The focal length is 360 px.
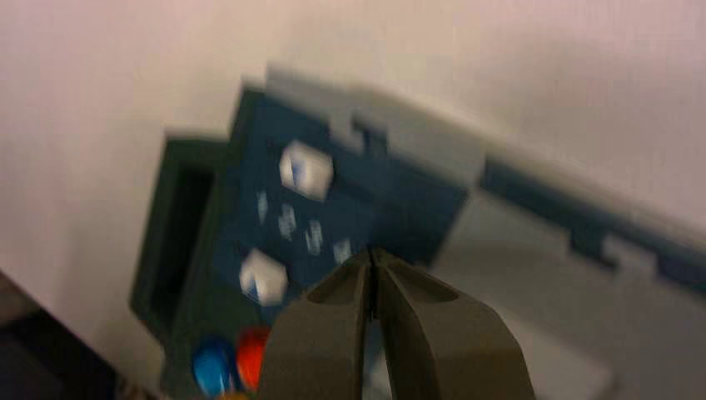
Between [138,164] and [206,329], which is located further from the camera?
[138,164]

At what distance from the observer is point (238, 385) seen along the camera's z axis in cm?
19.2

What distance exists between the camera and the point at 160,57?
28.4cm

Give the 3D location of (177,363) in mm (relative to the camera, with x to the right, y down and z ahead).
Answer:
(-102, 98, 207)

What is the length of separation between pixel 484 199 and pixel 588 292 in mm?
47

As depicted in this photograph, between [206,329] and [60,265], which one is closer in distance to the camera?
[206,329]

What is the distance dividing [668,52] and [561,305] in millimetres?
140

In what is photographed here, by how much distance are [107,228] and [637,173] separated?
0.422 m

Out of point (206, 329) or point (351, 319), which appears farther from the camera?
point (206, 329)

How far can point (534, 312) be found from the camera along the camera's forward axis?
5.13 inches

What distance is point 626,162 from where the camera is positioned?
0.183 m

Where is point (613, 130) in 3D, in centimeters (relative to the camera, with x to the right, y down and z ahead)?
(13.6, -3.5, 18.2)

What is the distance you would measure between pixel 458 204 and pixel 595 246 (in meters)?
0.047

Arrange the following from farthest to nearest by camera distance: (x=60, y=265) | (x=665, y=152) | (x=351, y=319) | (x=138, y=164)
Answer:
(x=60, y=265), (x=138, y=164), (x=665, y=152), (x=351, y=319)

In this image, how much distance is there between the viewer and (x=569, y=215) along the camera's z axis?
12.1 centimetres

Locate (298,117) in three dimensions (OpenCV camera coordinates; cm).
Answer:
(-2.3, -3.4, 15.1)

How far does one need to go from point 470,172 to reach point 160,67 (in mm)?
271

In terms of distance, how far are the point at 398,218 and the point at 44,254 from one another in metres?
0.444

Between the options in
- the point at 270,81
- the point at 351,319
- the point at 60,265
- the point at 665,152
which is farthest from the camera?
the point at 60,265

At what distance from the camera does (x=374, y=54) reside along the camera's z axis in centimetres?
22.1

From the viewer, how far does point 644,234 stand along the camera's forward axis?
115 millimetres

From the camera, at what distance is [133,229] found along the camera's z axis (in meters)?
0.331

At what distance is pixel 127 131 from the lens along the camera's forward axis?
312 mm
